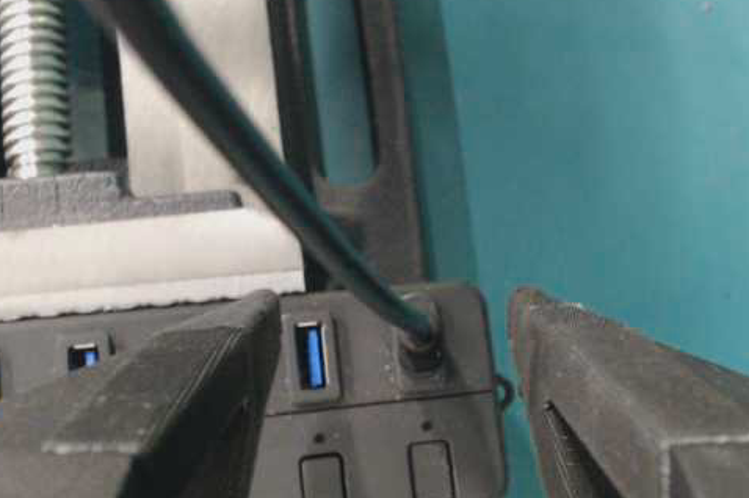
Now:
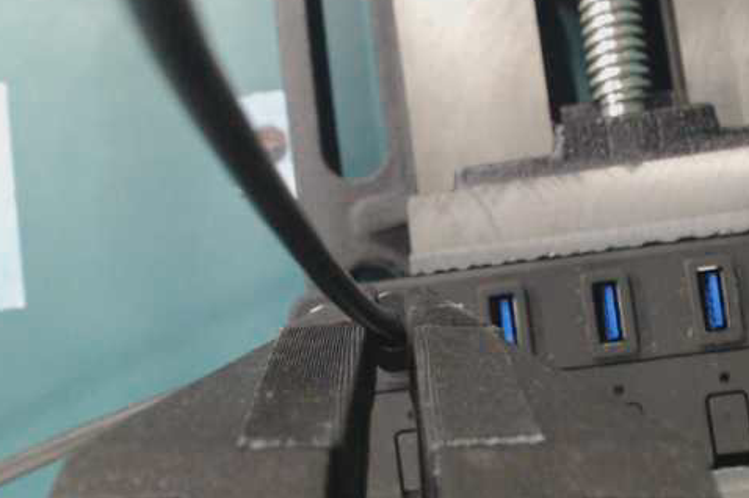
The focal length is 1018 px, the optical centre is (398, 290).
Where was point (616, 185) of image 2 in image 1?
out of view
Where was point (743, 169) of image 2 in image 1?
[135, 242]
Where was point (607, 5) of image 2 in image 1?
[27, 61]
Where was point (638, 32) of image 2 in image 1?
[60, 93]
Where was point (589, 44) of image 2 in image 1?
[6, 100]
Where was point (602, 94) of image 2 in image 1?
[14, 154]
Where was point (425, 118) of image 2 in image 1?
out of view
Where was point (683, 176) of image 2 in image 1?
[71, 246]
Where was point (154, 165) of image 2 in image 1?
out of view
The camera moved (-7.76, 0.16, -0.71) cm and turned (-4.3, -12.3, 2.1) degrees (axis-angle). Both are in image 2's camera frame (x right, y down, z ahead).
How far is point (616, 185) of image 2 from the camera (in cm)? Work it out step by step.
In image 1: out of view, so can't triangulate
Depth ≈ 20.7 cm
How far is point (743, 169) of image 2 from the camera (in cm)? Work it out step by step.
In image 1: (135, 242)
Lens distortion: small
Without the rotation = (135, 242) rotated by (4.3, 12.3, -2.1) degrees = (355, 173)
Disparity in x = 355 - 743 = -388 px
Pixels from centre = 355 - 398 = -43 px
Depth = (focal length · move right - pixels from centre · move ahead) / disparity = (1018 · (-7.76) - (-43) · (-0.71)) / (-388) = (-7899.68 - 30.53) / (-388) = -7930.21 / (-388) = 20.4 cm
